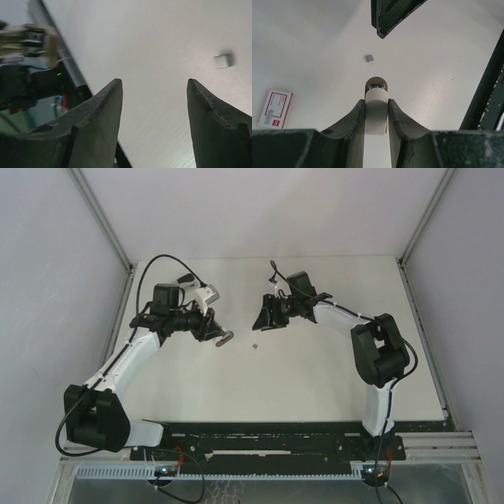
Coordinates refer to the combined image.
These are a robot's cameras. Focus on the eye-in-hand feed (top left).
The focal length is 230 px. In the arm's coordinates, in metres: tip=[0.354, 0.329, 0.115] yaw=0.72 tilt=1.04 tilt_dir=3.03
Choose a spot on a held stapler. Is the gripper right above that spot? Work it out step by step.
Held stapler: at (15, 42)
Where the gripper would land: (236, 60)
Gap right in the picture: about -0.098 m
Gap up in the picture: about 0.022 m
Picture right, in the arm's axes = (cos(yaw), sin(yaw)) = (cos(0.72), sin(0.72)) = (0.752, 0.659)
Picture up, in the arm's axes = (-sin(yaw), cos(yaw)) = (-0.659, 0.752)
Move = gap right * picture right + gap up * picture up = -0.098 * (0.752, 0.659) + 0.022 * (-0.659, 0.752) = (-0.088, -0.048) m
Goal = tip + move = (0.354, 0.329) + (-0.088, -0.048) = (0.266, 0.281) m
Length of the move = sqrt((-0.088)^2 + (-0.048)^2) = 0.100 m
Lined up (within 0.02 m)? 0.100 >= 0.02, so no
